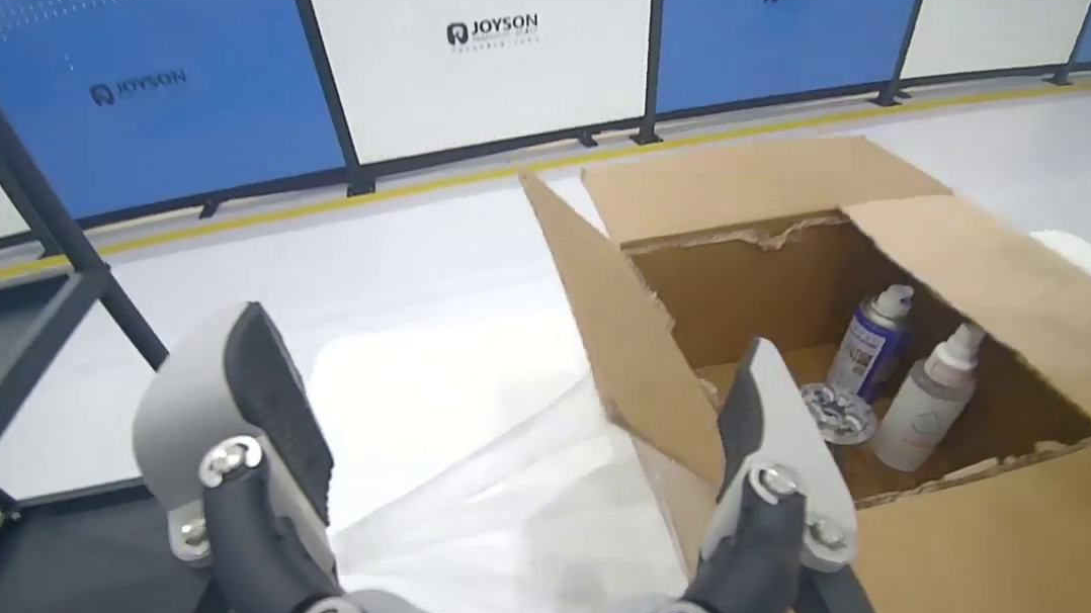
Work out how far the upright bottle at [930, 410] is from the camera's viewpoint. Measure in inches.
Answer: Approx. 12.7 inches
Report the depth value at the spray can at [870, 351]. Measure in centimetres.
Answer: Approx. 37.9 centimetres
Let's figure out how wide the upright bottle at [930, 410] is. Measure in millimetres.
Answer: Approx. 41 millimetres
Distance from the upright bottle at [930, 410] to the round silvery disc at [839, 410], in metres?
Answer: Approx. 0.056 metres
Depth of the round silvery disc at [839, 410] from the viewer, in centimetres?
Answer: Approx. 35.3 centimetres
